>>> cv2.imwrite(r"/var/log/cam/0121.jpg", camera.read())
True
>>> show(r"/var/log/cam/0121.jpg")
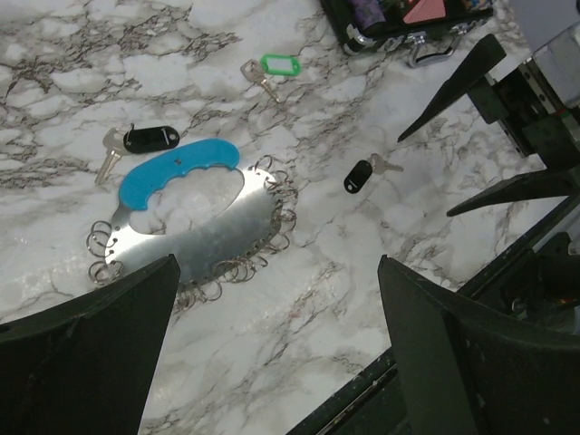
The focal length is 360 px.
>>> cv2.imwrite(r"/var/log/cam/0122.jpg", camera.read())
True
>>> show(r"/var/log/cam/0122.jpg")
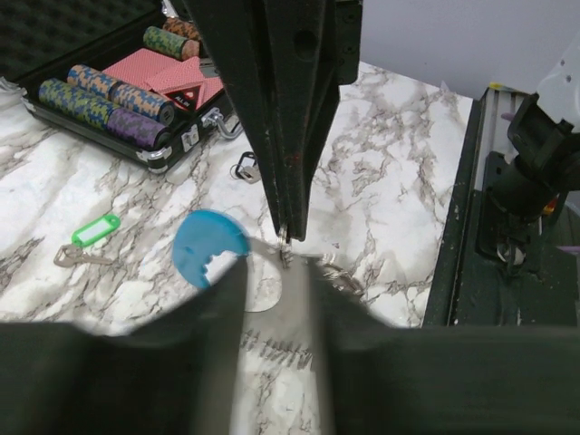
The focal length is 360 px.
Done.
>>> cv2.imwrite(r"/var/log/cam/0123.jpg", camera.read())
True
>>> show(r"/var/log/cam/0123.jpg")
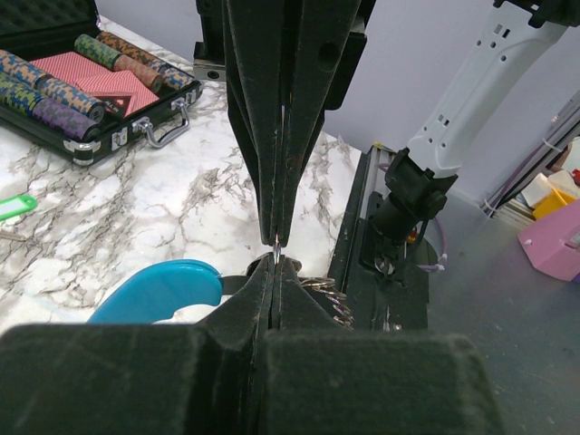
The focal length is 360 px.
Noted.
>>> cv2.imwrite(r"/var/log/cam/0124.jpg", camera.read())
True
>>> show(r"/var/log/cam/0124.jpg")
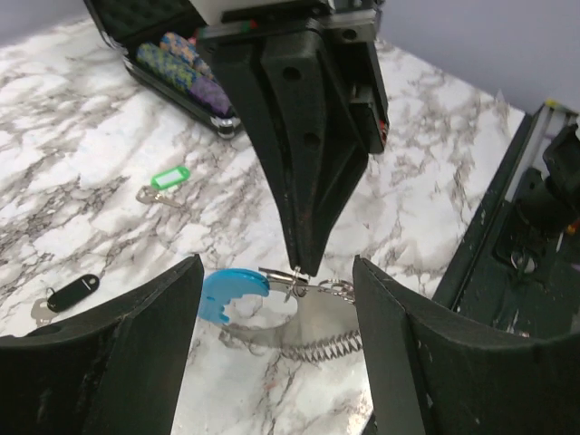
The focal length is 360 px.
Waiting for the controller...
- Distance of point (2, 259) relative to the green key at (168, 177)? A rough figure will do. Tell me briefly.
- Straight line: 19 cm.
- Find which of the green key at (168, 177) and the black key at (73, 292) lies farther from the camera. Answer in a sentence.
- That's the green key.
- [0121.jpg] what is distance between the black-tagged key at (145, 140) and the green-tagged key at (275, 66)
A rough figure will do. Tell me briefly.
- roughly 17 cm
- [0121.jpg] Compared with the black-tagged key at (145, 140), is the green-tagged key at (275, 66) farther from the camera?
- Yes.
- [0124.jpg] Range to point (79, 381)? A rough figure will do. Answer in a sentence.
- It's about 6 cm away.
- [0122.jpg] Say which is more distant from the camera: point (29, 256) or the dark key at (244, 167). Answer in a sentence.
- The dark key at (244, 167) is more distant.
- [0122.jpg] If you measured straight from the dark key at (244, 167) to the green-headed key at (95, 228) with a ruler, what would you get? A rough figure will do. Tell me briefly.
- Best guess: 18 cm.
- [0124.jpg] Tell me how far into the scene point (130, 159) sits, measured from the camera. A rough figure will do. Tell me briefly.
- About 45 cm.
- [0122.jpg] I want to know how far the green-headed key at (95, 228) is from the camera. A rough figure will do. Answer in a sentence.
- It's about 36 cm away.
